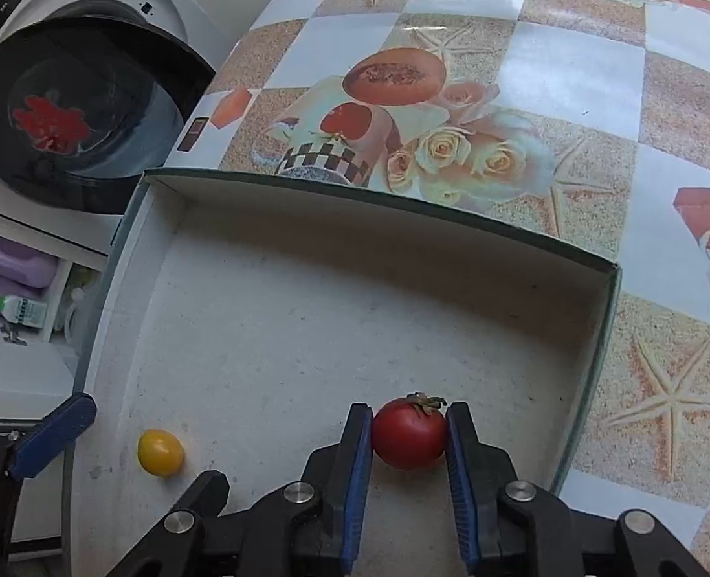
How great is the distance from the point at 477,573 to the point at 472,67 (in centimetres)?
18.9

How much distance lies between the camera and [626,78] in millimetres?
128

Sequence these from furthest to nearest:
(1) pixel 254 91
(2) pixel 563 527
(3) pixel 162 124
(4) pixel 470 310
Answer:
(3) pixel 162 124, (1) pixel 254 91, (4) pixel 470 310, (2) pixel 563 527

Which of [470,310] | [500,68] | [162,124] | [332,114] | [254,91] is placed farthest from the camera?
[162,124]

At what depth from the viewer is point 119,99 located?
2.117 feet

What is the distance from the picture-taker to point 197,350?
0.174m

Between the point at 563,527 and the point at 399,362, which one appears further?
the point at 399,362

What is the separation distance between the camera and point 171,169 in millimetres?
168

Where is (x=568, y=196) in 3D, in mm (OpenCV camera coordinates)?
(77, -35, 128)

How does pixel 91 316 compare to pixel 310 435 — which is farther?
pixel 91 316

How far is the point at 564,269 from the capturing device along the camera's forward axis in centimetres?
10.0

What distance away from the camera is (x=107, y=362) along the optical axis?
0.569ft

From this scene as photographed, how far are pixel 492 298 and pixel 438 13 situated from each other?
16.1cm

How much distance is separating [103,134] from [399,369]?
2.808 feet

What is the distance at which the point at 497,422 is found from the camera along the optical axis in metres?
0.118

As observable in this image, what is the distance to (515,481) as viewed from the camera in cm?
7.4

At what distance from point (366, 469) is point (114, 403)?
0.524ft

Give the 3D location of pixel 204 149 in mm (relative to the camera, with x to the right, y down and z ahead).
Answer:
(-92, -83, 216)

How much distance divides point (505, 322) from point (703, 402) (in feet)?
0.259

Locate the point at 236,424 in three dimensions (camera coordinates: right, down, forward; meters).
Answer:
(-0.051, 0.056, 0.156)

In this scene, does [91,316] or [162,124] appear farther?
[162,124]

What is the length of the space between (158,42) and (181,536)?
0.472m

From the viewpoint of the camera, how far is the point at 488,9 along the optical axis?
16.5 centimetres
